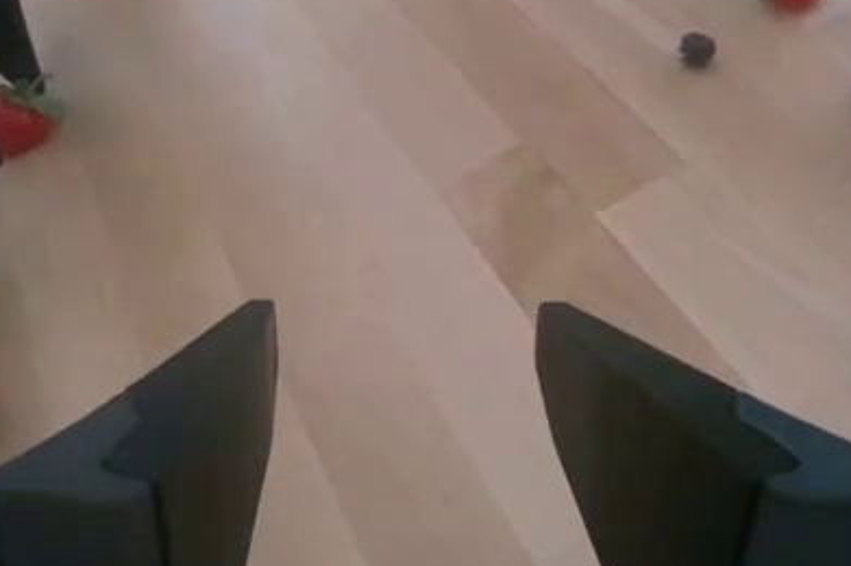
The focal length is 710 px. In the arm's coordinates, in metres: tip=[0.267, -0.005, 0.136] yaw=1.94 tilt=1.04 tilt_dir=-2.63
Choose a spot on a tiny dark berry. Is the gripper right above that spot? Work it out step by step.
Tiny dark berry: at (697, 44)
Where the gripper would land: (499, 555)
Offset right in the picture ≈ 0.114 m
Offset up in the picture ≈ 0.204 m
Picture right, in the arm's axes = (cos(yaw), sin(yaw)) = (cos(1.94), sin(1.94)) = (-0.361, 0.933)
Picture up, in the arm's axes = (-sin(yaw), cos(yaw)) = (-0.933, -0.361)
Move = offset right × picture right + offset up × picture up = 0.114 × (-0.361, 0.933) + 0.204 × (-0.933, -0.361) = (-0.231, 0.033) m
Target = tip + move = (0.267, -0.005) + (-0.231, 0.033) = (0.036, 0.028) m
Length of the move = √((-0.231)² + 0.033²) = 0.233 m
Lined up (within 0.02 m)? 0.233 ≥ 0.02, so no
